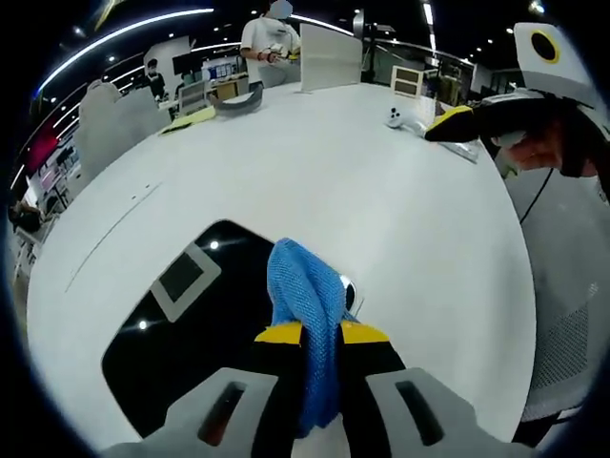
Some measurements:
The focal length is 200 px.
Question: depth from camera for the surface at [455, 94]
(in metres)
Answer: It's about 3.168m away.

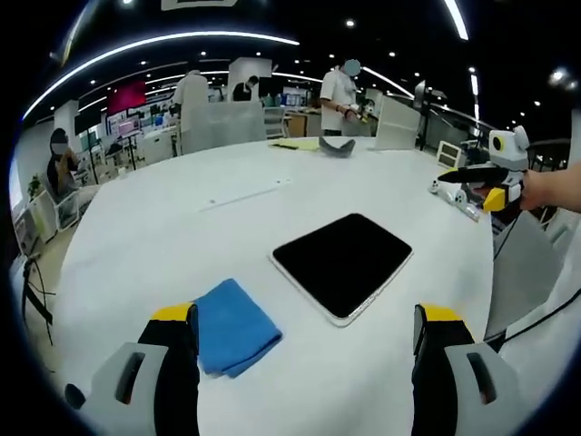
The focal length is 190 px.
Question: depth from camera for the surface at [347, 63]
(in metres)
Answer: It's about 1.270m away.

